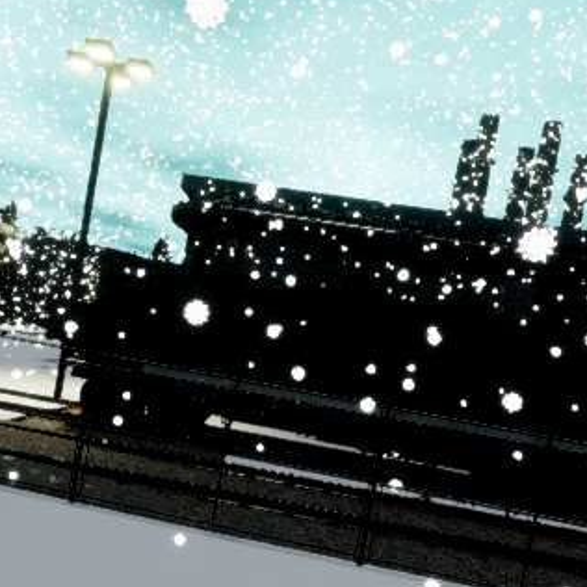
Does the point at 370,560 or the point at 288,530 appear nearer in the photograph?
the point at 370,560

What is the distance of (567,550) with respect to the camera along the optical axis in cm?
1023

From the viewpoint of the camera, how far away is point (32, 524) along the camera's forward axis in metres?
6.85

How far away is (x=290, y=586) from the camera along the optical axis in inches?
259

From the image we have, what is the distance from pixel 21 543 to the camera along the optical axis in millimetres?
6291

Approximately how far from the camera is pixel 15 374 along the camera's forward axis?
1028 cm

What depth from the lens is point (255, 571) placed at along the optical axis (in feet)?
22.4

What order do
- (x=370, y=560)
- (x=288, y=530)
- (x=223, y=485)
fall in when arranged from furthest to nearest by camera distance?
(x=223, y=485) → (x=288, y=530) → (x=370, y=560)

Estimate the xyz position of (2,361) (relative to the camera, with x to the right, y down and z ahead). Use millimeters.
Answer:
(-13884, 3302, 26800)

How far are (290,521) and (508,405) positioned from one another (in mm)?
4249

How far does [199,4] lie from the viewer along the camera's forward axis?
104 inches

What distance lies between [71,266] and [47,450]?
72.4 m

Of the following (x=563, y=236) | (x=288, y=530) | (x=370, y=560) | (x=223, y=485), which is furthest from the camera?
(x=563, y=236)

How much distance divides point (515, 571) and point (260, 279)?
7818 mm

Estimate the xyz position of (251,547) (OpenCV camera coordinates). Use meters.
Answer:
(-0.58, 3.45, 7.64)

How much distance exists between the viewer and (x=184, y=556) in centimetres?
682

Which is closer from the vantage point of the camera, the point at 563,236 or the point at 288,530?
the point at 288,530

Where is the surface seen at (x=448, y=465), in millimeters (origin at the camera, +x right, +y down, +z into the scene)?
(4720, 5433, 18465)

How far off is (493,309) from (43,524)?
21.1 metres

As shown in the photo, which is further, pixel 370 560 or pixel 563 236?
pixel 563 236

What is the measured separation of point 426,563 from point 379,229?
914 inches

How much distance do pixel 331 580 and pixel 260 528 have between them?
154 centimetres

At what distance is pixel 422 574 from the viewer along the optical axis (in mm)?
7803
